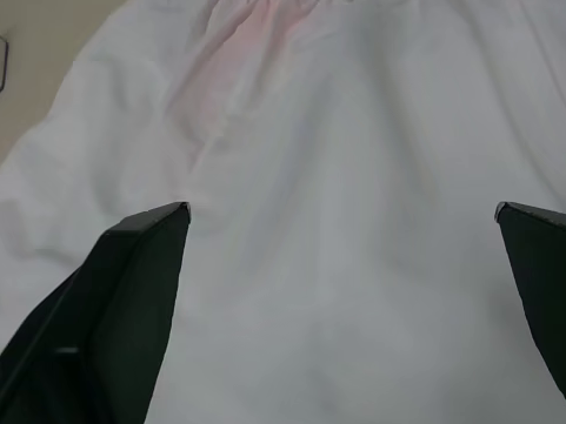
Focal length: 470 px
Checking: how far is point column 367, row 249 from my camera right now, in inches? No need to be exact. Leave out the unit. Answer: 8
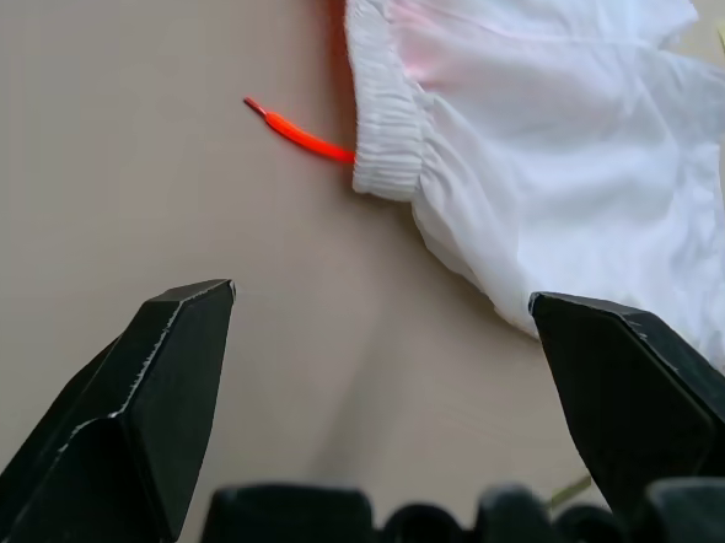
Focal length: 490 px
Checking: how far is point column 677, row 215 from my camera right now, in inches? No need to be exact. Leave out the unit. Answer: 13
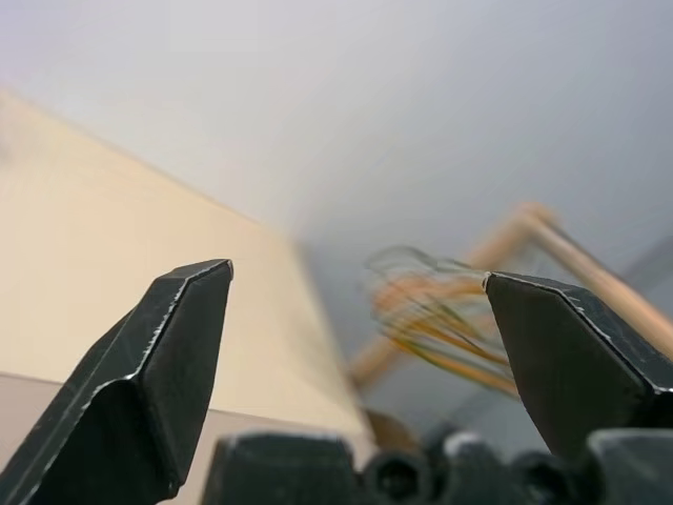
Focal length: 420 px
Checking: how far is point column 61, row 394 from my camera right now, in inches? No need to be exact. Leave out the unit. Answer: 2
